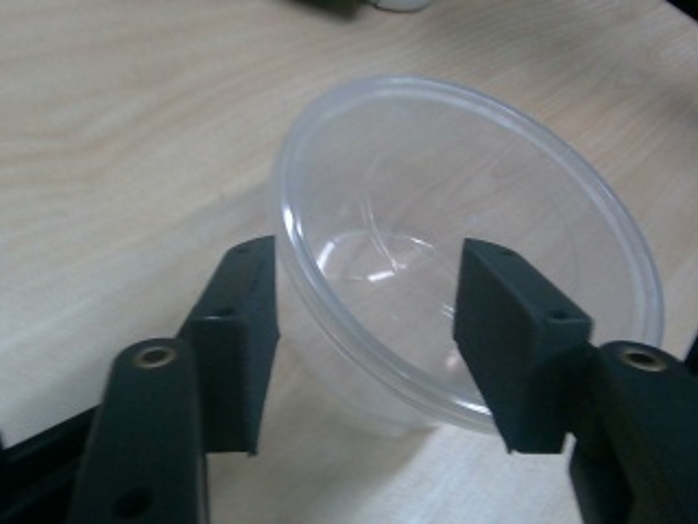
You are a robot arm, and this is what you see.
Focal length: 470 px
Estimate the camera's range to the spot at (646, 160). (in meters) The camera is 0.322 meters from the spot at (646, 160).
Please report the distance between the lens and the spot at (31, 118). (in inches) That's 7.3 inches.
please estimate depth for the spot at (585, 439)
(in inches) The spot at (585, 439) sits about 2.9 inches away.
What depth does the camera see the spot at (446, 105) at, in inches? About 6.8 inches.
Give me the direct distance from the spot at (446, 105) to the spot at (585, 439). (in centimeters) Looks like 12.8 centimeters.
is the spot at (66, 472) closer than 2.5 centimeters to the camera No
